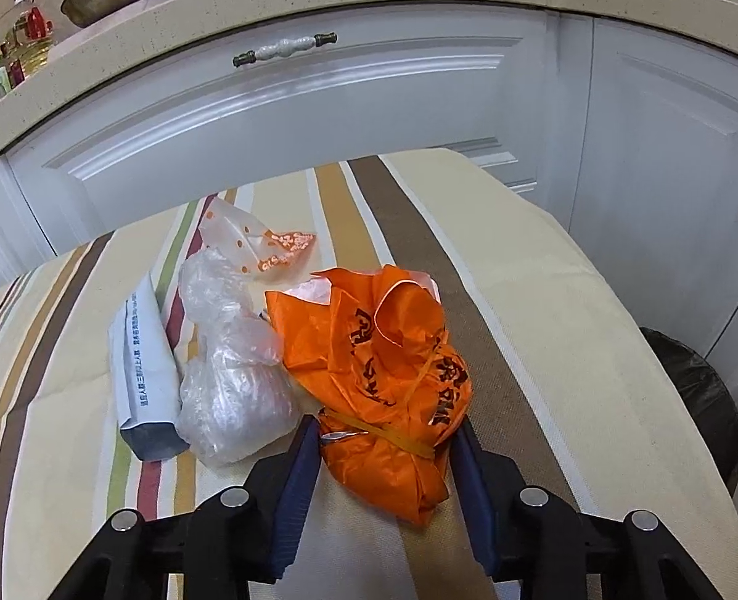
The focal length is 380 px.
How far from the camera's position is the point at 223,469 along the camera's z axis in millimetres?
133

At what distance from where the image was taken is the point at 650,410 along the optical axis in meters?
0.121

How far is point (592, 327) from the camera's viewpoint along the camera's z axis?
15.9cm

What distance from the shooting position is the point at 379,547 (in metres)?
0.105

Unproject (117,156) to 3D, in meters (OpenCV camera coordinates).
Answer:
(-0.311, -0.184, 0.372)

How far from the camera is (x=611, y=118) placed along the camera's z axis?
0.427 meters

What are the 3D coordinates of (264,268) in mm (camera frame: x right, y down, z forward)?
(-59, -18, 209)

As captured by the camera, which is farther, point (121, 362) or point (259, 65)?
point (259, 65)

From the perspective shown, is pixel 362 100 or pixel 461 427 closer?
pixel 461 427

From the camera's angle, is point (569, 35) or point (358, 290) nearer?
point (358, 290)

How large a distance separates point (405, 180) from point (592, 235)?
44.3cm

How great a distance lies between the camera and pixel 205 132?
15.75 inches

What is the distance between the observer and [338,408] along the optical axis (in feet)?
0.353

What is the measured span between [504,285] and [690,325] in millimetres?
433

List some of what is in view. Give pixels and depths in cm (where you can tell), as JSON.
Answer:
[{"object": "clear plastic bag", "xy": [228, 378]}, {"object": "crumpled orange plastic bag", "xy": [385, 378], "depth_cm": 11.0}, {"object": "grey-white packet", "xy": [145, 378], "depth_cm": 14.7}, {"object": "striped tablecloth", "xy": [46, 427]}]

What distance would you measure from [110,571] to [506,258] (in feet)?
0.710

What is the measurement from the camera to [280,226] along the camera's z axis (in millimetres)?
267

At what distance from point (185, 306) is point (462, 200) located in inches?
7.84
